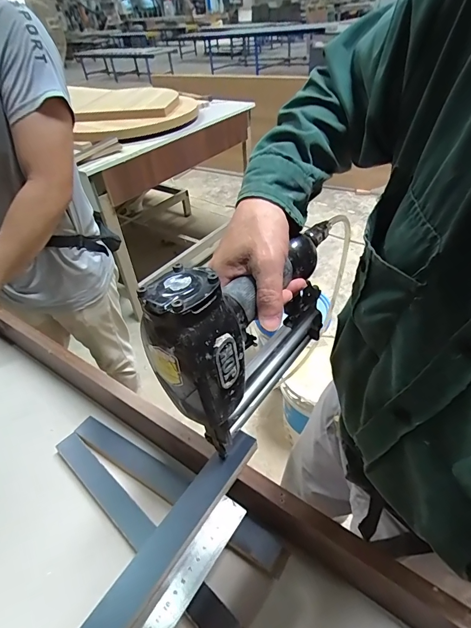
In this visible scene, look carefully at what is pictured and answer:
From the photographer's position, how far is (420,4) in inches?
9.61

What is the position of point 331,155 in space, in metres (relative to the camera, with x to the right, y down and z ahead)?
(0.098, -0.162, 0.366)

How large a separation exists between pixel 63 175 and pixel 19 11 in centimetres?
23.8

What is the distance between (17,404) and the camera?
57.5 cm

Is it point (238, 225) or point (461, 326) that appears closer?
point (461, 326)

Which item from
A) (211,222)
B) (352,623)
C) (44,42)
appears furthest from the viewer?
(211,222)

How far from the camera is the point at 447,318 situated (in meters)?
0.245

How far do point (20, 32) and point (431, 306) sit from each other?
0.705m

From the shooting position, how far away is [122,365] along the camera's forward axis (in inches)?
47.00

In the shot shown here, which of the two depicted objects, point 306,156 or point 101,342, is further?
point 101,342

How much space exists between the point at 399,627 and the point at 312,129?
0.484m

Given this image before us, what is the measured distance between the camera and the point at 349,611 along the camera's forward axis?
0.354 metres

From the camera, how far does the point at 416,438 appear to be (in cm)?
30.8

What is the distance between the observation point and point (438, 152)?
24.4cm

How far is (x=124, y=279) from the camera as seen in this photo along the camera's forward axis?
5.864 ft

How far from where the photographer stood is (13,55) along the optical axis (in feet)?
1.829

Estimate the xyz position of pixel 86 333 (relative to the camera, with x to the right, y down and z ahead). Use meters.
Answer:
(-0.430, 0.055, 1.032)

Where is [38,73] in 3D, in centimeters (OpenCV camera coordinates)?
(-32.2, -39.2, 58.6)

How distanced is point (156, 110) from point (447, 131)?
5.651 ft

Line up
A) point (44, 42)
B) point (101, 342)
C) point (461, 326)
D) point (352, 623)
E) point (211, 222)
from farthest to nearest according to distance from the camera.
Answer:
point (211, 222) > point (101, 342) > point (44, 42) > point (352, 623) > point (461, 326)

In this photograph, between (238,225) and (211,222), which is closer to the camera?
(238,225)

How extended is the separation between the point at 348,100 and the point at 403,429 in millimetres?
322

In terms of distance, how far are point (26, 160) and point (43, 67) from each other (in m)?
0.152
